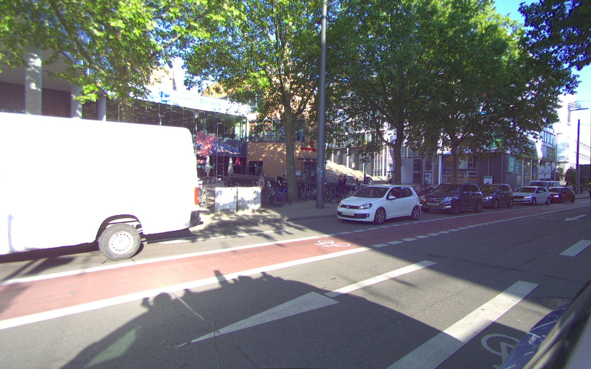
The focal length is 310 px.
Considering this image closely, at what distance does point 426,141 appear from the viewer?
34.6 metres

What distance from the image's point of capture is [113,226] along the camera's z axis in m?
5.70

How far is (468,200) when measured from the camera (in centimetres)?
1593

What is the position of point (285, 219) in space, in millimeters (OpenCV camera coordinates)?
(-218, 1428, 11796)

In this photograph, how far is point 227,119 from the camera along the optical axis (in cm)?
4932

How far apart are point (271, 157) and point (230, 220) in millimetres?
35140

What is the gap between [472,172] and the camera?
187ft

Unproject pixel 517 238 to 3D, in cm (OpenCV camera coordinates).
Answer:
(608, 149, 822)

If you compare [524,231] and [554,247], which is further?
[524,231]

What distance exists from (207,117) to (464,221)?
43.5 metres

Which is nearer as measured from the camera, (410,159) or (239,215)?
(239,215)

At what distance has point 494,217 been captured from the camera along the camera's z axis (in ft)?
44.7

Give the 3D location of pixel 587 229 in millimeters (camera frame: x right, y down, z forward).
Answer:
(9820, 1553, 10143)

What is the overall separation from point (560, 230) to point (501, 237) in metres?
3.17

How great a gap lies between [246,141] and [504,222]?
38.6 metres

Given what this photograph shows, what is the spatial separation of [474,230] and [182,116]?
149ft

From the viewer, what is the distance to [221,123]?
165ft

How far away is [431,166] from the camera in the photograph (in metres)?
66.9

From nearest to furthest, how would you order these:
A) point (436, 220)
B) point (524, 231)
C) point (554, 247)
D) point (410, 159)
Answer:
point (554, 247)
point (524, 231)
point (436, 220)
point (410, 159)

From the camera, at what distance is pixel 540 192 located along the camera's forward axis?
24.0 metres

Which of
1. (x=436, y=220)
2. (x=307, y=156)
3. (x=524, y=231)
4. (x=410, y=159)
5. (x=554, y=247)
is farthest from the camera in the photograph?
(x=410, y=159)

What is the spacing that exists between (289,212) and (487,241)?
717cm

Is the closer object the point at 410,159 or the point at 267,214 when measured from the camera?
the point at 267,214
